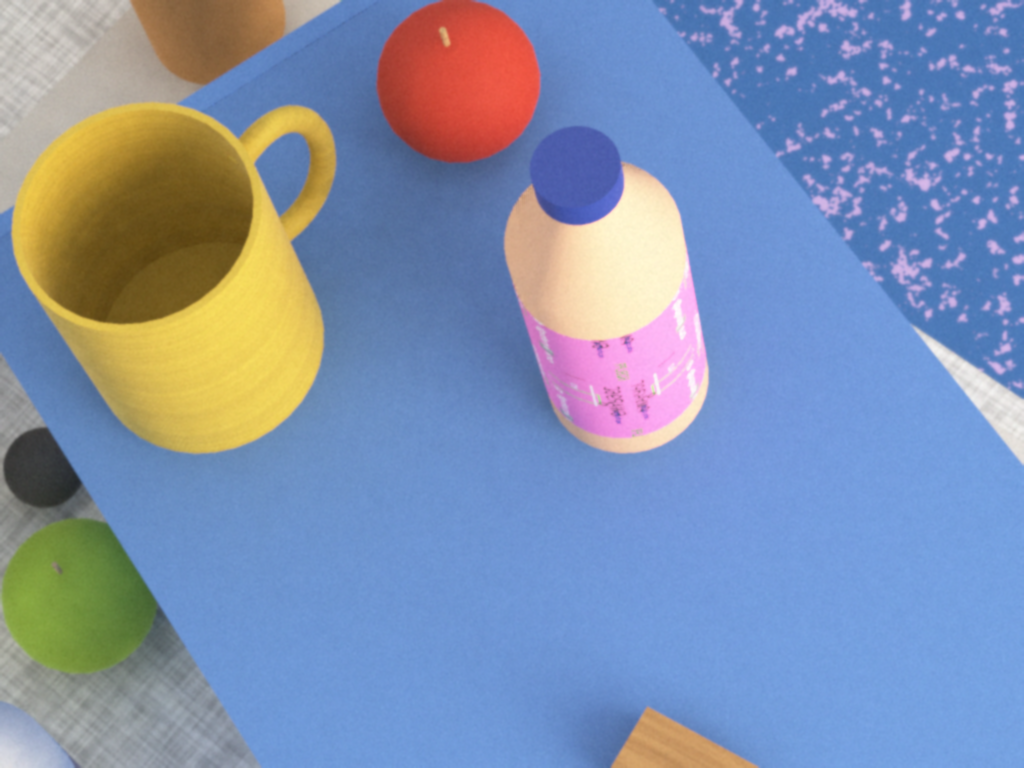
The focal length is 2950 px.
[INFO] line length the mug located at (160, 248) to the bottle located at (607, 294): 9.4 inches
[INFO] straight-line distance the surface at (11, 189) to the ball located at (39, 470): 7.1 inches
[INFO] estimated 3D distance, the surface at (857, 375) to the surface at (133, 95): 22.2 inches
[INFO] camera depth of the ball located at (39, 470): 56.1 inches
